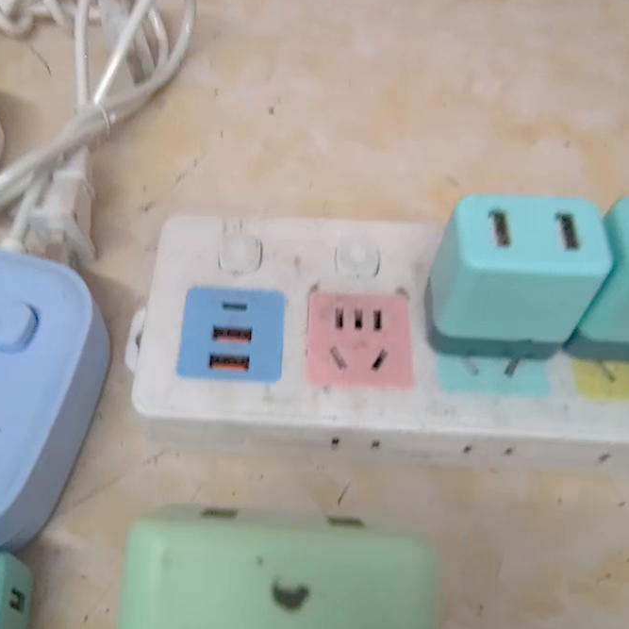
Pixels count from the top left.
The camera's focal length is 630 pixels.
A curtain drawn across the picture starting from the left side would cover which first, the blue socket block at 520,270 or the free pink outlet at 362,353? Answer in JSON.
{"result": "the free pink outlet"}
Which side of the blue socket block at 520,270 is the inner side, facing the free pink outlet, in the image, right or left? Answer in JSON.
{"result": "left"}
